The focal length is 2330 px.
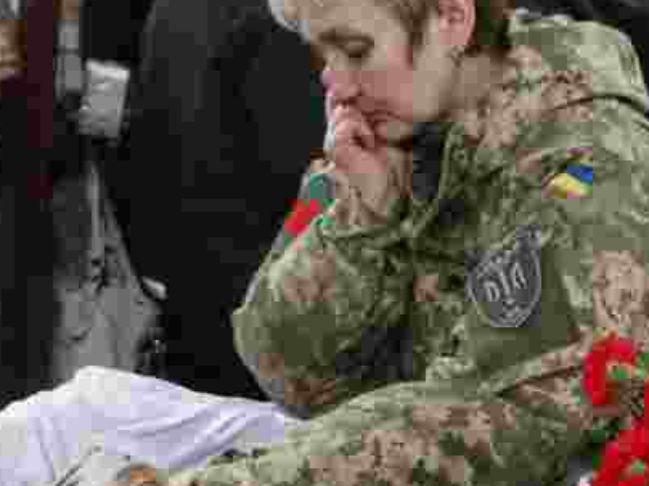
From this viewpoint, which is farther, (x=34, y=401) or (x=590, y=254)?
(x=34, y=401)

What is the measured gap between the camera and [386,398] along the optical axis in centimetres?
272

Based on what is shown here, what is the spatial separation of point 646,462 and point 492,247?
0.53 m

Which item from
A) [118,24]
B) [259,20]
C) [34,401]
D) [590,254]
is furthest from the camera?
[118,24]

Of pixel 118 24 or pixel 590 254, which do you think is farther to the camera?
pixel 118 24

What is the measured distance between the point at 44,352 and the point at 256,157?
653mm

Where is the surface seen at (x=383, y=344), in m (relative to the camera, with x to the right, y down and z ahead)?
(0.07, 0.13, 2.98)

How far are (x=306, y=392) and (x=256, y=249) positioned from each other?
1.21 m

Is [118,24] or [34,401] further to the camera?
[118,24]

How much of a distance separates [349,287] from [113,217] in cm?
209

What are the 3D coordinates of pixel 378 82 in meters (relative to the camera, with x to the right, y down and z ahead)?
(0.06, -0.19, 2.73)

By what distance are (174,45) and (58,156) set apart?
37 cm

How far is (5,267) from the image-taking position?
173 inches

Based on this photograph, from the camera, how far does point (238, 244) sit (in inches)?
167

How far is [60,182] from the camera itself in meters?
4.55

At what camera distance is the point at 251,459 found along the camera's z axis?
9.09 feet

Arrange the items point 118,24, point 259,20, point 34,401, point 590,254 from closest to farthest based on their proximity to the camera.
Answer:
1. point 590,254
2. point 34,401
3. point 259,20
4. point 118,24

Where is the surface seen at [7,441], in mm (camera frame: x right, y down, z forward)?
(-408, 256, 3033)

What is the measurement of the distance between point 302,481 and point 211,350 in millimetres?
1737

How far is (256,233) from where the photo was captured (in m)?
4.20

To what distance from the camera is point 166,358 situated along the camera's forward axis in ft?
14.9

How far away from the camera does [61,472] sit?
10.1 feet

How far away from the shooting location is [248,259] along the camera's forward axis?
424 centimetres
